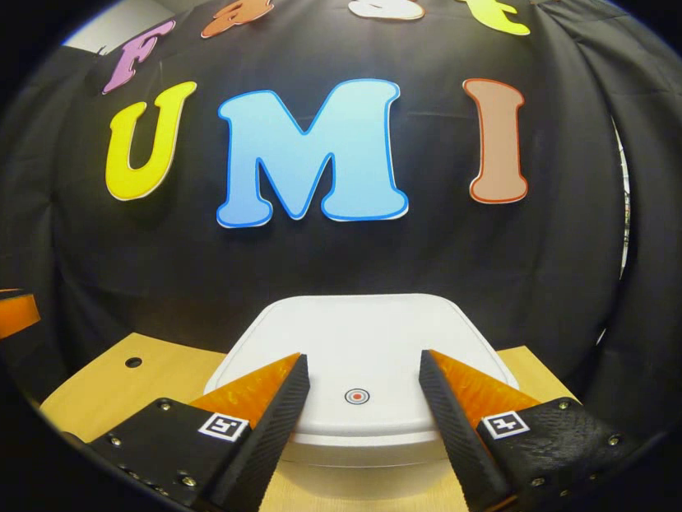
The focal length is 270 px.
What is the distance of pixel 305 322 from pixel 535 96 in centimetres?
66.6

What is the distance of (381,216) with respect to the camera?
1.421 ft

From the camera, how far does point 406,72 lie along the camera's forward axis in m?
0.371

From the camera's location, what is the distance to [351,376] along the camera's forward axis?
0.157m

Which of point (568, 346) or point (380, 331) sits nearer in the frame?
point (380, 331)

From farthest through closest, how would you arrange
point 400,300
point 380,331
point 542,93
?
point 542,93 → point 400,300 → point 380,331

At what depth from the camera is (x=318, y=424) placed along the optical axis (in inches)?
4.51

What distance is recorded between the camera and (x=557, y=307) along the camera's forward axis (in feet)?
1.521

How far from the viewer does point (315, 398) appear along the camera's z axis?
0.136 metres

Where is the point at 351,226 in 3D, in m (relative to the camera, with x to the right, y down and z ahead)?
(0.018, -0.057, 0.453)

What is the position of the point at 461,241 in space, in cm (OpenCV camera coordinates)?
(22.6, -3.0, 45.6)

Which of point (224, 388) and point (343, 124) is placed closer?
point (224, 388)

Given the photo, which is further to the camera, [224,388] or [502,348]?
[502,348]

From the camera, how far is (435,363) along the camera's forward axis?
132mm

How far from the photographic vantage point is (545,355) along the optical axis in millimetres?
495

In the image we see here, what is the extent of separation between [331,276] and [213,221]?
0.260 metres

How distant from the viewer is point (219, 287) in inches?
19.93

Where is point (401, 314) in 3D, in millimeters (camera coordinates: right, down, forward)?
(58, 65, 245)

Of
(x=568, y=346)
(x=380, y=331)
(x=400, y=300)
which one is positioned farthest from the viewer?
(x=568, y=346)

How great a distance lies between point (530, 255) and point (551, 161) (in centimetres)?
24.3

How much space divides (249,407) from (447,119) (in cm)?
52.0

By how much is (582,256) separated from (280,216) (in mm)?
669

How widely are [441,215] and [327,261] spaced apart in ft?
0.744
